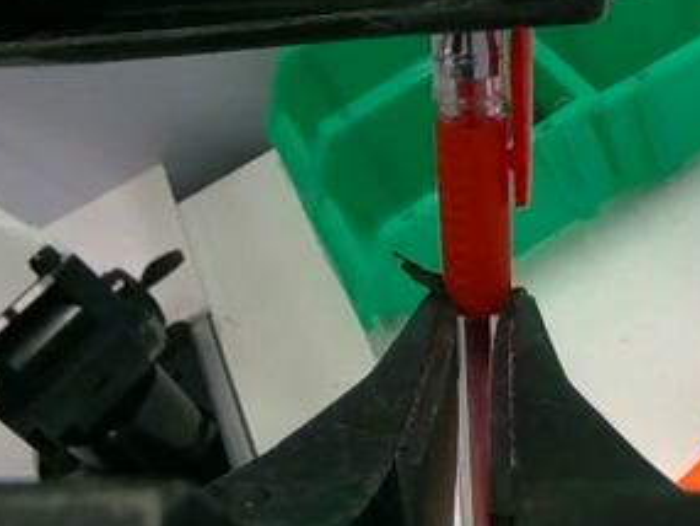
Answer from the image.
Operator: Range to the green tray at pixel <693, 79>? Give it in centimetres. Digits only.
Robot: 52.0
Operator: How much distance separates the camera from the spot at pixel <698, 13>? Give it in centimetres. Digits only.
Robot: 62.5
Operator: The spot at pixel <214, 138> and the spot at pixel <293, 446>: which one is nearer to the camera?
Robot: spot at pixel <293, 446>
Operator: Relative to the camera, is the spot at pixel <305, 274> farther off than the spot at pixel <200, 470>? (Y/N)
Robot: Y
Operator: Pick the farther one: the spot at pixel <200, 278> or the spot at pixel <234, 497>.
Robot: spot at pixel <200, 278>
